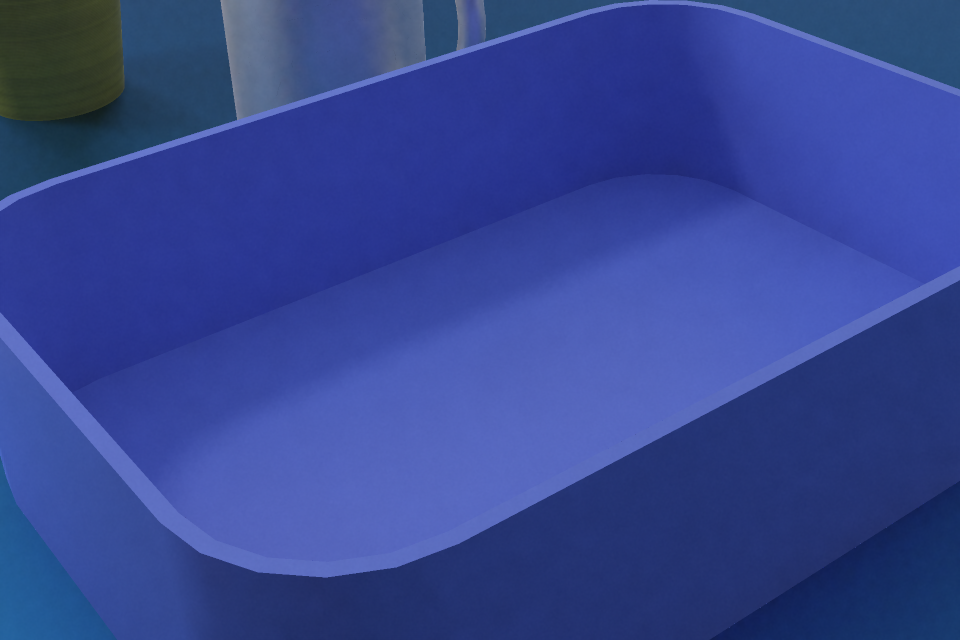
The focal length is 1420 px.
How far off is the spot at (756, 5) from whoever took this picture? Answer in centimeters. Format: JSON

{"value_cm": 67.1}

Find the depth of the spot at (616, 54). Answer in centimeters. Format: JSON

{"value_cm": 49.5}

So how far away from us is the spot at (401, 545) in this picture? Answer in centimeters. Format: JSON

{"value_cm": 35.6}

